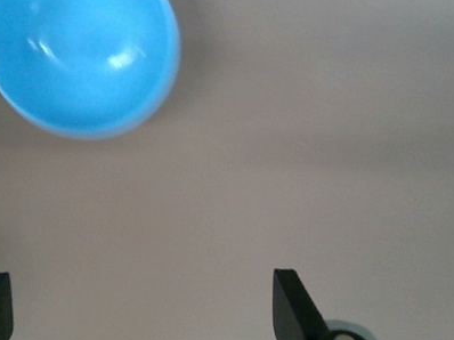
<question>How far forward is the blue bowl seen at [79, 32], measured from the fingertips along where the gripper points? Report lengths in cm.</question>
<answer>19.5 centimetres</answer>
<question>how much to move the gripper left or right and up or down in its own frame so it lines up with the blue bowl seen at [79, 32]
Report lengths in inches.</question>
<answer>left 2.5 inches / up 4.3 inches</answer>
